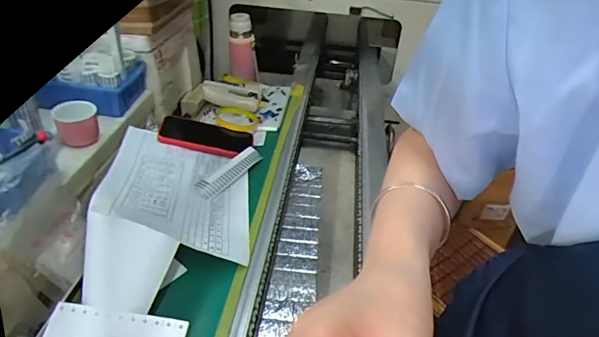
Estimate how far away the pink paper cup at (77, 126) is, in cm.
66.6
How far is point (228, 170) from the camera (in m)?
0.670
